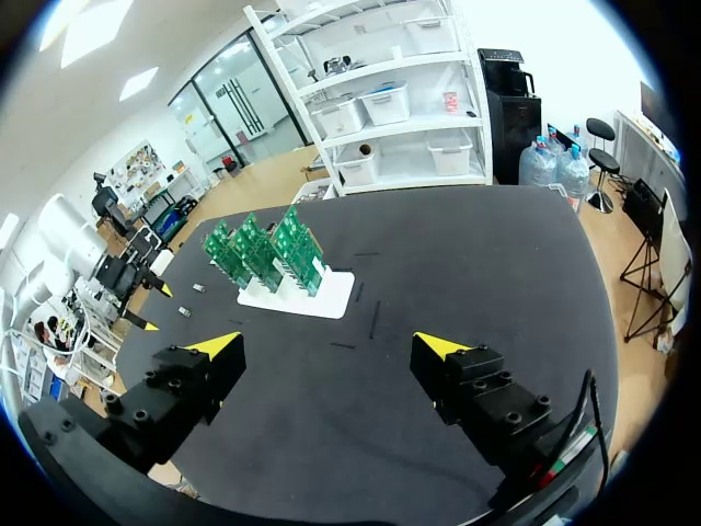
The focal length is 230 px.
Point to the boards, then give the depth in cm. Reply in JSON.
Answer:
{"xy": [264, 252], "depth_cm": 33.9}

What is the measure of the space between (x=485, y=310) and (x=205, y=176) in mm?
5177

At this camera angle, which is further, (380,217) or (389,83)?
(389,83)

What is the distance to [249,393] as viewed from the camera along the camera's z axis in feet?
0.917

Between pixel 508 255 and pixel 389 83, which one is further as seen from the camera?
pixel 389 83

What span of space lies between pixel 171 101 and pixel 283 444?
17.700 ft

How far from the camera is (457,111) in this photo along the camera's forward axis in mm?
1116

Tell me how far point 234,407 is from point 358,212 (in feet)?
1.405

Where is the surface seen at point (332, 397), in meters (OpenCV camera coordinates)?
(-0.002, 0.175, 0.244)

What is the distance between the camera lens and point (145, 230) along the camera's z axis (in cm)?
249.6

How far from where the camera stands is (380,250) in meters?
0.380

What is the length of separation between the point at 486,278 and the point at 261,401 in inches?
14.11

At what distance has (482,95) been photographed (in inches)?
33.43

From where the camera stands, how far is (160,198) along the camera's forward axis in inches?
126.68

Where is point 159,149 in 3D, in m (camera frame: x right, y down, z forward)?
(-3.353, -2.010, 3.137)

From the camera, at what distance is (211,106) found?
10.263ft

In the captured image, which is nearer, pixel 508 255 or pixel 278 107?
pixel 508 255

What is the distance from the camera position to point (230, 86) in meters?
2.792
